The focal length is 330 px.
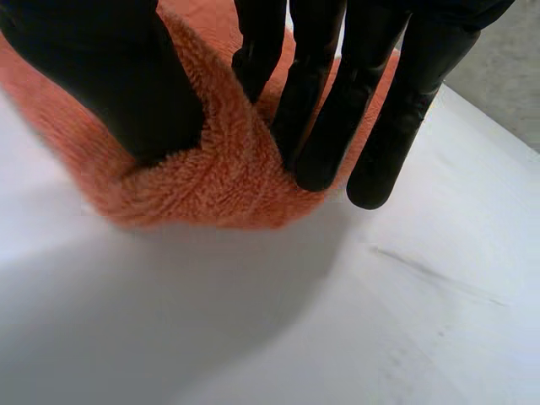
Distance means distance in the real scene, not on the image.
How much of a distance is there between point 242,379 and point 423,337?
0.080 metres

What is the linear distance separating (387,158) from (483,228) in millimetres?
156

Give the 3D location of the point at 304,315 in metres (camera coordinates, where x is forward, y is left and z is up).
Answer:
(0.115, -0.013, -0.040)

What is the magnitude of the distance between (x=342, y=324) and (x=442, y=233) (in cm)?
11.2

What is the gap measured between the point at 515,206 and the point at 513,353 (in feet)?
0.601

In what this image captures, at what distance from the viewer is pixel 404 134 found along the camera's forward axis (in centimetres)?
11.5

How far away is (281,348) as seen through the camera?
10.3 centimetres

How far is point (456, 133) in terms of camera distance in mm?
363

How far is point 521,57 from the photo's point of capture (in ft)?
1.636

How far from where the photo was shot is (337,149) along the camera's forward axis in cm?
12.0

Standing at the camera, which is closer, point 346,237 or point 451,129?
point 346,237

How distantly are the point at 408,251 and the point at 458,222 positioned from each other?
70 mm

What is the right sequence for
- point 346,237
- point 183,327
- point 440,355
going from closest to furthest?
point 183,327
point 440,355
point 346,237

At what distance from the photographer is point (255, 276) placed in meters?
0.118

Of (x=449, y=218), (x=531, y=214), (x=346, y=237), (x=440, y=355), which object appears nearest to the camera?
(x=440, y=355)

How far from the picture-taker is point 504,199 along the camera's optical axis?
285 millimetres

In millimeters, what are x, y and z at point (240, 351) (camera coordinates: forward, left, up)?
(98, 8, -45)

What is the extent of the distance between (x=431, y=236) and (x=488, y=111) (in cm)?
47.6

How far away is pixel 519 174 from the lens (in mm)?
367

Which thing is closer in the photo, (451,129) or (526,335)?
(526,335)

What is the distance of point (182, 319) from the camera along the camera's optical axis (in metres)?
0.100

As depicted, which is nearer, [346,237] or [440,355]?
[440,355]

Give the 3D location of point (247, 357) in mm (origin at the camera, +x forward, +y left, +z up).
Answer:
(98, 6, -46)
